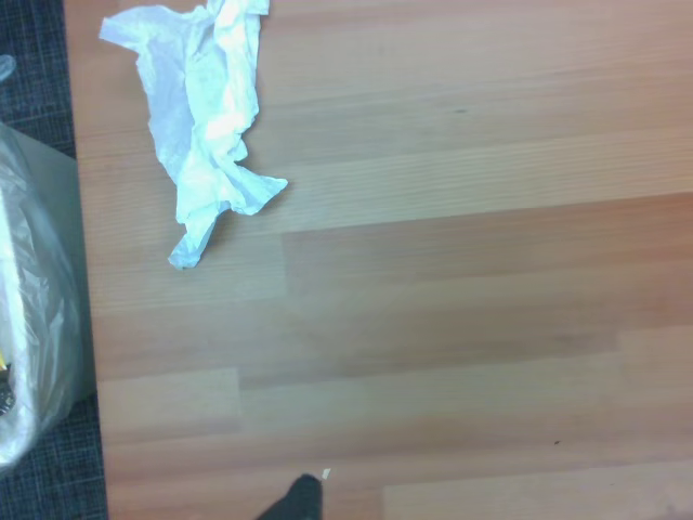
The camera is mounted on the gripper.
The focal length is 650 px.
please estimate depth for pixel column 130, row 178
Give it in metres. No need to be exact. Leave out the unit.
0.44
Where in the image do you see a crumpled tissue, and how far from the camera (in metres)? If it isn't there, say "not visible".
column 207, row 120, 0.43 m
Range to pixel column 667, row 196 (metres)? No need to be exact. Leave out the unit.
0.44
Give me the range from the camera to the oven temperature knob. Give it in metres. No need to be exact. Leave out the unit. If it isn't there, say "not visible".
not visible
